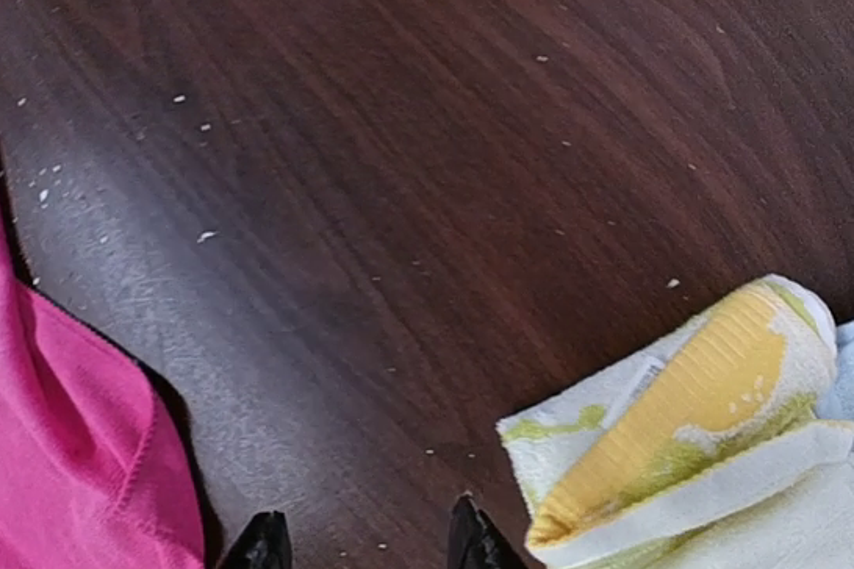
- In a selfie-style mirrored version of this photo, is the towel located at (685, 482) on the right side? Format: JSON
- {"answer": "no"}
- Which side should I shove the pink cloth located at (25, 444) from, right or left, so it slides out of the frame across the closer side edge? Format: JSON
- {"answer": "right"}
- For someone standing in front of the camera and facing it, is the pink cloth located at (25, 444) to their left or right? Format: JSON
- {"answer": "right"}
